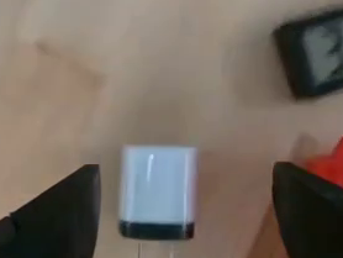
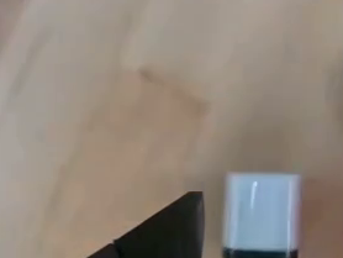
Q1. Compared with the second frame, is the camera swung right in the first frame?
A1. yes

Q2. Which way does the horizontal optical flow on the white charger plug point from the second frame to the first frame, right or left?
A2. left

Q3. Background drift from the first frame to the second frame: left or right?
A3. right

